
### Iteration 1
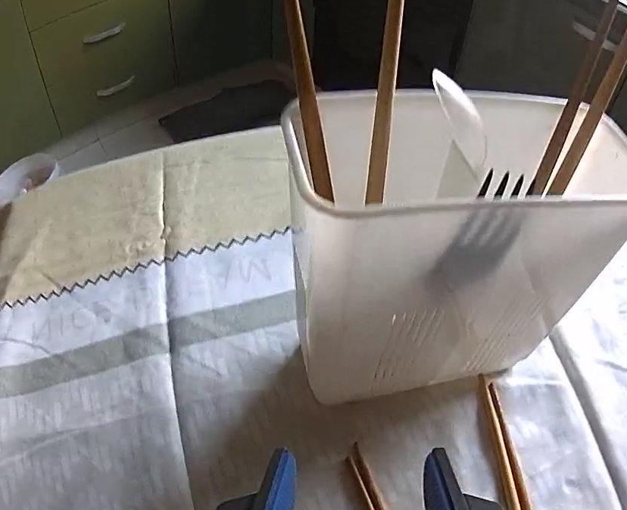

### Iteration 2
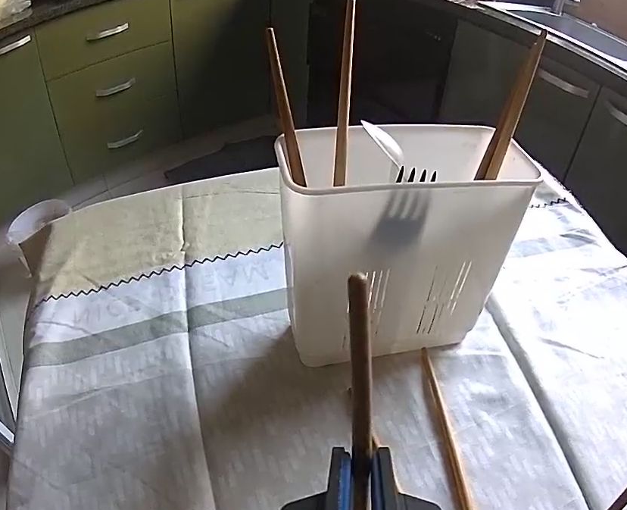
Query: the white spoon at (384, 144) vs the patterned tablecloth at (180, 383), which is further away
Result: the patterned tablecloth
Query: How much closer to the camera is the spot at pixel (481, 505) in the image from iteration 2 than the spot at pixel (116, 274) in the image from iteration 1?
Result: 6.0 cm
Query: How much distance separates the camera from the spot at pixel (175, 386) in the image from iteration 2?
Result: 31.5 cm
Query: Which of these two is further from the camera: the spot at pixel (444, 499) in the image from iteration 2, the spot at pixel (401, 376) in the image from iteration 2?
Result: the spot at pixel (401, 376) in the image from iteration 2
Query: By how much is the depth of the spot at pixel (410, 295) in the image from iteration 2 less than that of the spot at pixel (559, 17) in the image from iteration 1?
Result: 47.7 cm
